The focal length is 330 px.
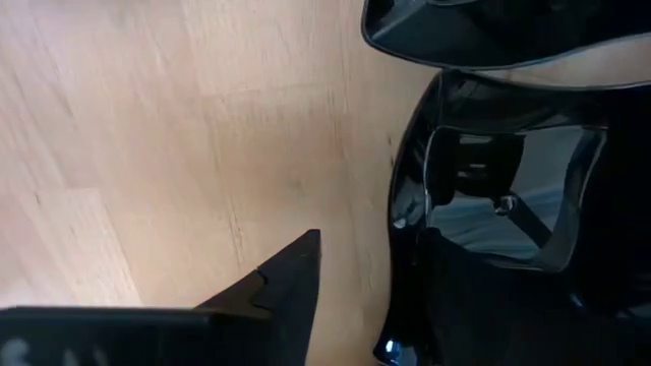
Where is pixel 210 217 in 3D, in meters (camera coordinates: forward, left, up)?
(0.124, 0.045, -0.012)

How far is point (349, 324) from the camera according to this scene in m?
0.14

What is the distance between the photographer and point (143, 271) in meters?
0.13

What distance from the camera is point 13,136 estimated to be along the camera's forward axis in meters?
0.12

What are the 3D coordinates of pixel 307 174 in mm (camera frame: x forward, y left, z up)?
(117, 7, 4)

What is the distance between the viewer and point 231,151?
116 millimetres

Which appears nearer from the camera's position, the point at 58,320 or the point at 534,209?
the point at 58,320

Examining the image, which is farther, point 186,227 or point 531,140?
point 186,227

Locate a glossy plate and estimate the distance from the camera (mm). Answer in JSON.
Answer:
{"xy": [509, 203], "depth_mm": 109}

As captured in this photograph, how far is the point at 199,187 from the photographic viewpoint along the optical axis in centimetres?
12.0

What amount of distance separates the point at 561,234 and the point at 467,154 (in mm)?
43

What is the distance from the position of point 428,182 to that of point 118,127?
108 mm

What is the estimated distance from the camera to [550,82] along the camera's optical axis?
0.333 feet

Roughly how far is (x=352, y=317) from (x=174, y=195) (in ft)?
0.28

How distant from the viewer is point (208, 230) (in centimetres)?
12.6

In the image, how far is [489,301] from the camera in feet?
0.20

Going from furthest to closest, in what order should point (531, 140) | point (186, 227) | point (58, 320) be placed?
point (186, 227) → point (531, 140) → point (58, 320)
